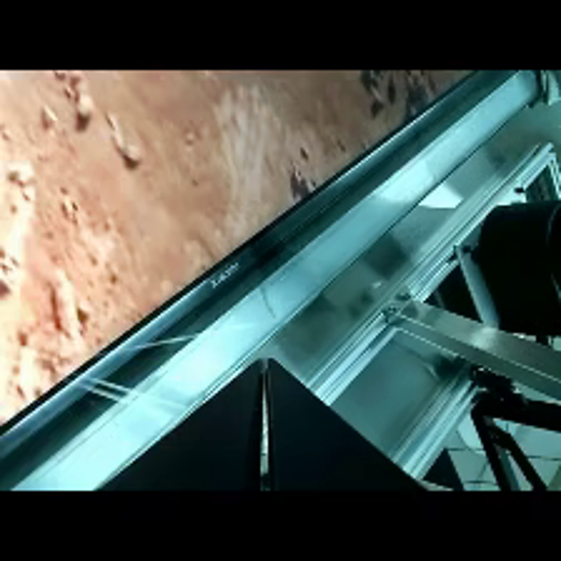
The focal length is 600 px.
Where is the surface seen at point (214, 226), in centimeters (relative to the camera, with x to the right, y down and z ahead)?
(-3.5, -4.8, 45.0)

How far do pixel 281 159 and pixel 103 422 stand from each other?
0.25 metres

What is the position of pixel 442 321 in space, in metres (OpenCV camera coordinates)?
(0.149, 0.026, 0.498)

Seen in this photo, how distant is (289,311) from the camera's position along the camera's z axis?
47.9cm

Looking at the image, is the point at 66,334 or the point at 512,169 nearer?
the point at 66,334

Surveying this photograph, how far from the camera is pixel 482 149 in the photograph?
66.3 centimetres

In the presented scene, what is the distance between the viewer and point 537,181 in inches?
28.03

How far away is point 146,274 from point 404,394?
11.64 inches

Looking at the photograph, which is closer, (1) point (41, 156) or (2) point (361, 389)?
(1) point (41, 156)

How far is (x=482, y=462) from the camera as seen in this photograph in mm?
648

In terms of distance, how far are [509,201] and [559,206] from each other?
0.276 feet

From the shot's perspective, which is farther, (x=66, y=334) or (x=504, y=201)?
(x=504, y=201)

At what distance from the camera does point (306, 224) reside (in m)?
0.51

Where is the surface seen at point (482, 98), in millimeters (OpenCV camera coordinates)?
(242, -210, 659)

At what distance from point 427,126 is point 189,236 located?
0.31m

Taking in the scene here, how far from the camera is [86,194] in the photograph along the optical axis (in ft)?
1.26

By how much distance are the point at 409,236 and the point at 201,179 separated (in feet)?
0.77

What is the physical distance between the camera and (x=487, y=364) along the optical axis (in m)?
0.44

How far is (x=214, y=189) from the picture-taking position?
0.45 m

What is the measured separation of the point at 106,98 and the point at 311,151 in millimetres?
189

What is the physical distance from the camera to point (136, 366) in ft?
1.32
